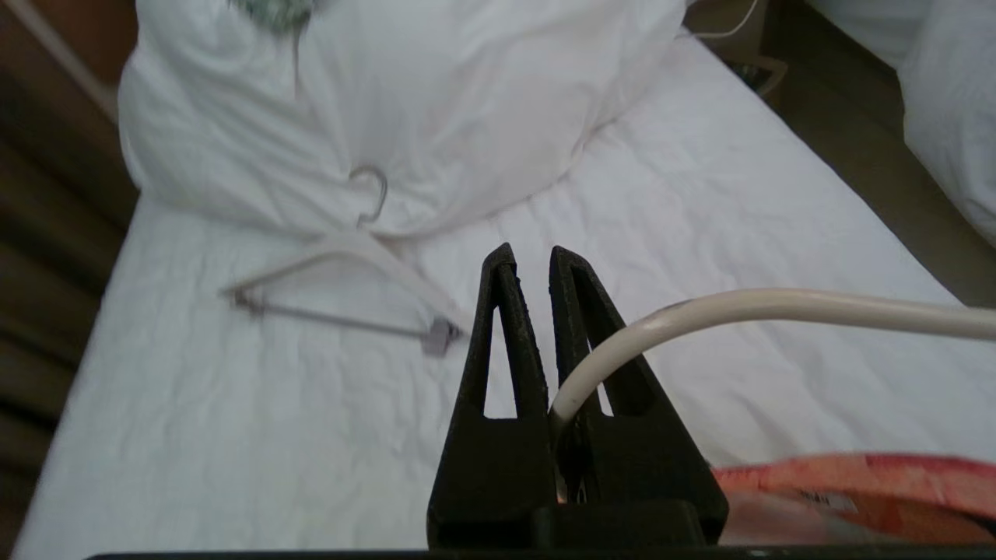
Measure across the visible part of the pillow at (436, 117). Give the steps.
Actual span ~ 87.2 cm
Edges: (120, 117), (613, 117)
Apparent span = 613 - 120 = 493 px
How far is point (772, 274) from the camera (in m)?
0.597
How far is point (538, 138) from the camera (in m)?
0.733
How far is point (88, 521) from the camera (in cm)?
62.3
